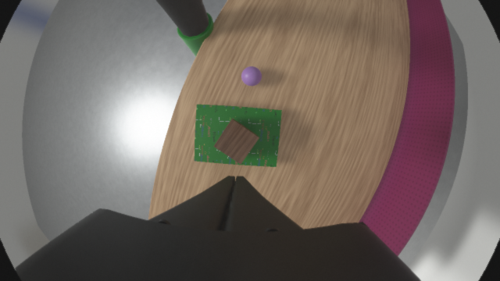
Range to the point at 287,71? 35.6 centimetres
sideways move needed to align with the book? 0.6 centimetres right
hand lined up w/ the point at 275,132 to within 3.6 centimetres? Nope
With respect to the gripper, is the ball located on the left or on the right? Right
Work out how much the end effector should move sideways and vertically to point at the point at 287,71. 9.7 centimetres right, 16.4 centimetres up
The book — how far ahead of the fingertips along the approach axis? 22.0 centimetres
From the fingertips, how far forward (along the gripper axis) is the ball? 20.7 centimetres
